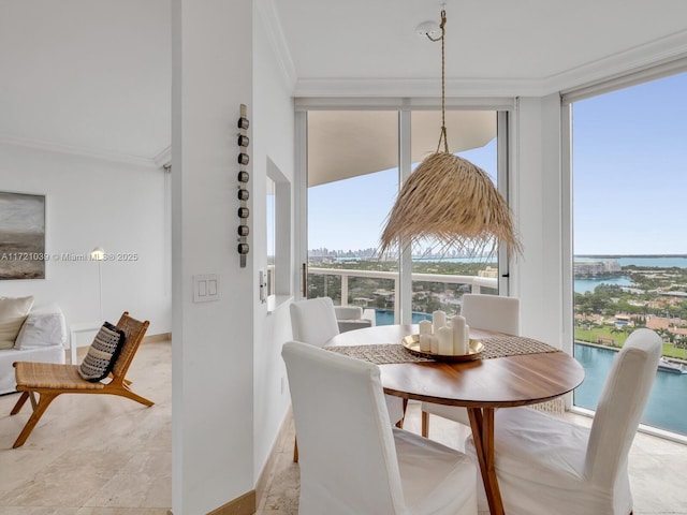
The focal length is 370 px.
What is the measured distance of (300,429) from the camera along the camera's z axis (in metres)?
1.26

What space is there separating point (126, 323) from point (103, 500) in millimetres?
1501

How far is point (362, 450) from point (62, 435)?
98.6 inches

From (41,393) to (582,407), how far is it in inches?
156

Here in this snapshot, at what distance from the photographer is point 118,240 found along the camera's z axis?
4.70 m

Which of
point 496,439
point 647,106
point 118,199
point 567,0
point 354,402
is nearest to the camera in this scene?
point 354,402

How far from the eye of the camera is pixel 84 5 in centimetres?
193

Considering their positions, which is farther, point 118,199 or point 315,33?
point 118,199

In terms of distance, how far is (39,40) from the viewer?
224 centimetres

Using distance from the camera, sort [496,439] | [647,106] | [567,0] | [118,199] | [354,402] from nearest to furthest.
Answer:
[354,402], [496,439], [567,0], [647,106], [118,199]

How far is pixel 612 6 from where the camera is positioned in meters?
2.04

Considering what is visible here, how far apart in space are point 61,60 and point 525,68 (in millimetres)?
3239

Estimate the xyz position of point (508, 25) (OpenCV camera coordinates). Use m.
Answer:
(0.98, -1.38, 2.18)

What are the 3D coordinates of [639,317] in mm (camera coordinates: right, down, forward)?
(2161, 435, 2684)

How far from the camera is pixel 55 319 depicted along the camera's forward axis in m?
3.36

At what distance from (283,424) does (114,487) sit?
0.99 meters

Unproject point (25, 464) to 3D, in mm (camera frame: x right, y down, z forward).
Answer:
(-1874, 1217, 2162)

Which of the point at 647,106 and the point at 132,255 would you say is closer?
the point at 647,106

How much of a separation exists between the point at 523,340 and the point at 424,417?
756 mm

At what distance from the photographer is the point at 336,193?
10.5ft

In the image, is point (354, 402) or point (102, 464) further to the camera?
point (102, 464)

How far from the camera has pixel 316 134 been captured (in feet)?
10.4

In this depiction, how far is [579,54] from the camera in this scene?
251cm
